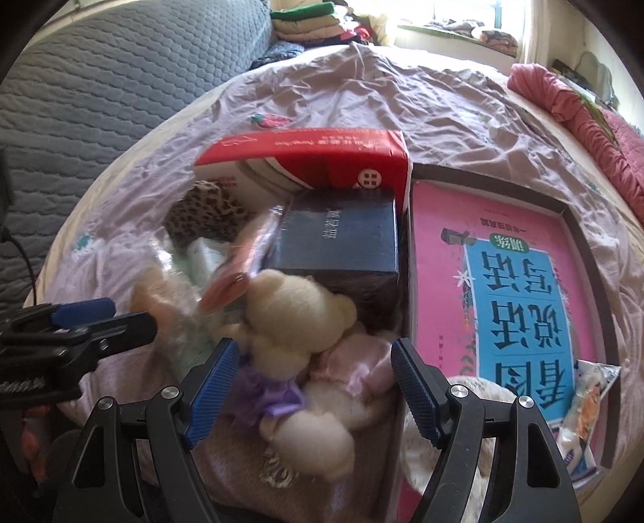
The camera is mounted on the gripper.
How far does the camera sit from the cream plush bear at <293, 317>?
~12.0 centimetres
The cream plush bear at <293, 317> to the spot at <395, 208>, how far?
~9.4 centimetres
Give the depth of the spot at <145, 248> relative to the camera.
~23.8 centimetres
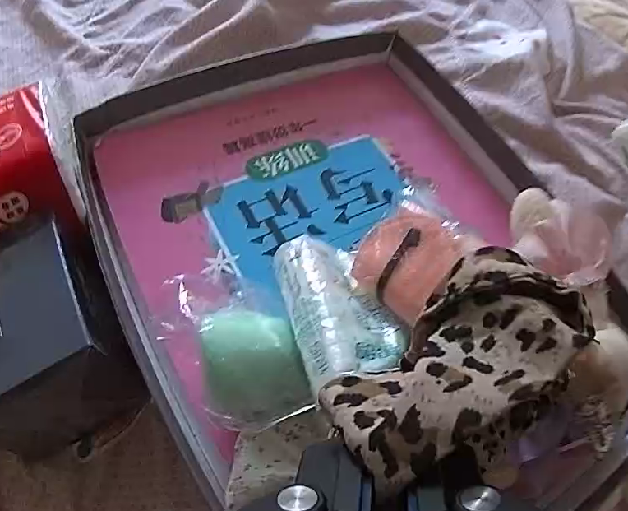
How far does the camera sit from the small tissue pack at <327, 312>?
~18.7 centimetres
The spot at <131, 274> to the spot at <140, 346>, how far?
~5.6 centimetres
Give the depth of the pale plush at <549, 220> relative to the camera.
~20.0 centimetres
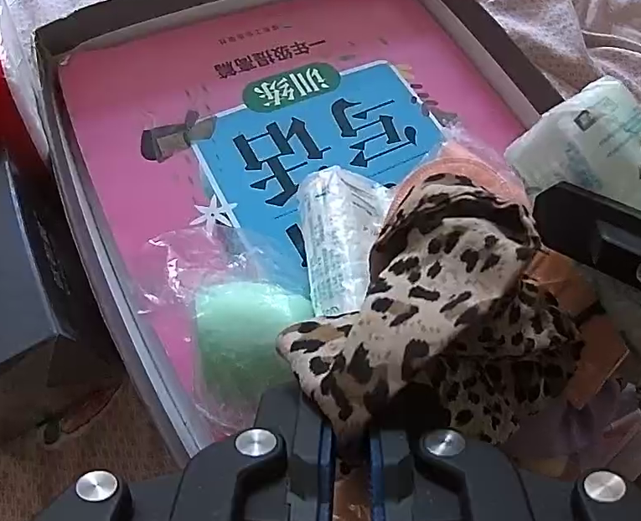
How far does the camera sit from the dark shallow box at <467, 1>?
~25.3 centimetres
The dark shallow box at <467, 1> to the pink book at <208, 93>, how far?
~15.2 centimetres
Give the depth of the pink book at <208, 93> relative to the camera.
~22.9 centimetres
